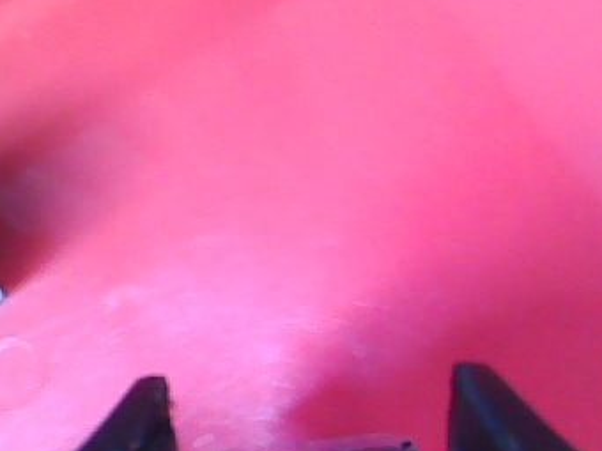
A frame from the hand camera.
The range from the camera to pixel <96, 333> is 0.187 m.
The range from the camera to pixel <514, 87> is 0.186 m.
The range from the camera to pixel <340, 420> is 0.176 m.
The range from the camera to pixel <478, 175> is 0.183 m.
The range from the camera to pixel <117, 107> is 0.198 m.
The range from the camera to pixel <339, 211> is 0.185 m.
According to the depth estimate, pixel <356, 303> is 0.181 m from the camera.
